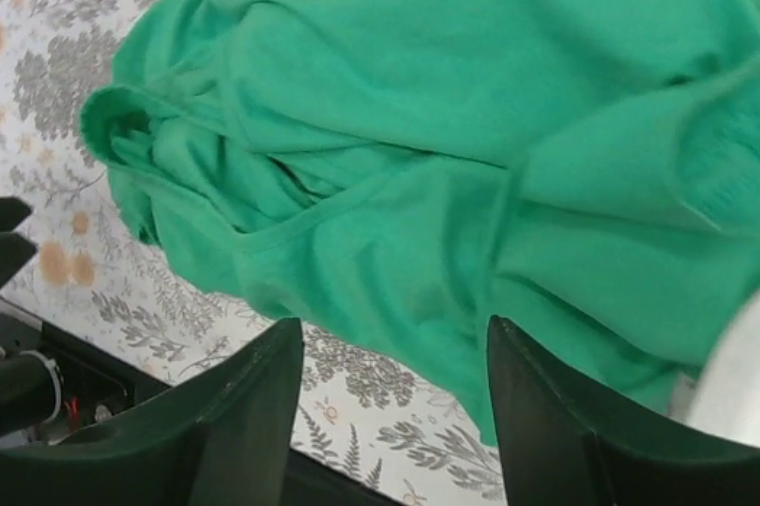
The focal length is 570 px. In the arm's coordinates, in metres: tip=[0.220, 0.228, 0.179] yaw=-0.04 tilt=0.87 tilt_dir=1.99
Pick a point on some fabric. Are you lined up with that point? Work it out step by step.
Fabric: pixel (393, 131)
Where the gripper would land if lowered vertically: (499, 283)
Offset right in the picture ≈ -0.059 m
Offset up in the picture ≈ 0.064 m
Picture right, in the arm's axes = (cos(yaw), sin(yaw)) = (cos(-0.04), sin(-0.04)) = (0.999, -0.040)
Picture up, in the arm's axes = (-sin(yaw), cos(yaw)) = (0.040, 0.999)
Move = offset right × picture right + offset up × picture up = -0.059 × (0.999, -0.040) + 0.064 × (0.040, 0.999) = (-0.056, 0.066) m
New position = tip + move = (0.220, 0.228) + (-0.056, 0.066) = (0.164, 0.294) m
Length of the move = √((-0.056)² + 0.066²) = 0.087 m
Lined up (within 0.02 m)? 0.087 ≥ 0.02, so no
